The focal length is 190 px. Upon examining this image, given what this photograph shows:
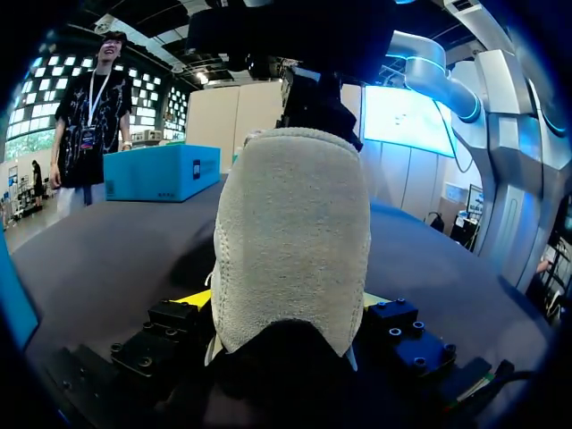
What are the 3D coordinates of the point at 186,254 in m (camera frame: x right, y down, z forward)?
(-0.120, 0.043, 0.207)

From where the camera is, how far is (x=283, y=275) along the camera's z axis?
0.240 feet

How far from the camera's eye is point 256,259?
0.075 m

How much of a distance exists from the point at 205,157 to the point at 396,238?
56.4 centimetres

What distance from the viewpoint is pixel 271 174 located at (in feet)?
0.250

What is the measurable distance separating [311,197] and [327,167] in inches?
0.58

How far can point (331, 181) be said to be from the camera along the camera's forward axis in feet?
0.250

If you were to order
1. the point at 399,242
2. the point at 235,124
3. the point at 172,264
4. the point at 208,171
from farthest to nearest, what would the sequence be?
the point at 235,124
the point at 208,171
the point at 399,242
the point at 172,264

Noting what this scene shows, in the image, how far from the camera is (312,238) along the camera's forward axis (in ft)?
0.246

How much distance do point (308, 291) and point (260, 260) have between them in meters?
0.023

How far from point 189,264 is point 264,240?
6.13 inches

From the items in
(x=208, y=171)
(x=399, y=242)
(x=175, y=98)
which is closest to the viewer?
(x=399, y=242)

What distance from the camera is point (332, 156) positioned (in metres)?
0.076

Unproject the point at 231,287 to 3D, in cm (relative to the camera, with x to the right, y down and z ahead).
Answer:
(-2.2, 2.9, 7.4)

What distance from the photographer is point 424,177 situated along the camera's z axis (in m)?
2.061

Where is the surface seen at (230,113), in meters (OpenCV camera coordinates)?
(-0.734, -1.429, 2.212)

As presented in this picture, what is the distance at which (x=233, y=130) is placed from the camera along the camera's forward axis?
2288 mm

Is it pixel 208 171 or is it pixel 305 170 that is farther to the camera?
pixel 208 171

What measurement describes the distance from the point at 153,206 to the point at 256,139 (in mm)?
417

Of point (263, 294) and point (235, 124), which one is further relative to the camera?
point (235, 124)

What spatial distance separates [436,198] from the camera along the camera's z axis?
2123 millimetres

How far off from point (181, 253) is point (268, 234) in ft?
0.591
